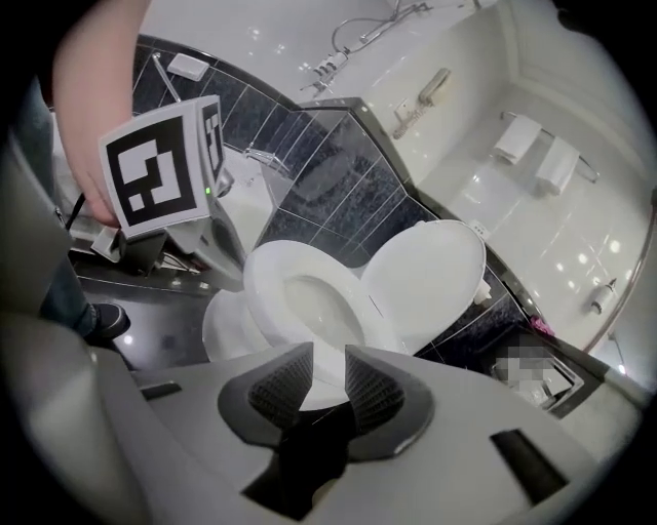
which is nearer, pixel column 195, row 180 or pixel column 370, row 251
Answer in a sentence. Pixel column 195, row 180 is the nearer one.
Work out which of pixel column 395, row 257 and pixel column 260, row 362 is closer to the camera. Answer in a sentence. It's pixel column 260, row 362.
What's nearer the camera in this picture, pixel column 363, row 228 or pixel column 384, row 299? Answer in a sentence. Pixel column 384, row 299 is the nearer one.
Camera distance of pixel column 409, row 196 (cm)? Tell me briefly. Roughly 77.5 centimeters from the viewpoint.
Between pixel column 363, row 228 and pixel column 195, row 180, how far is it (cm)? Tell me briefly. About 85.1 centimeters apart.
Using depth, how far is pixel column 384, row 299 from pixel column 395, row 257 (cm)? Tell me briefly. About 16.2 centimeters.
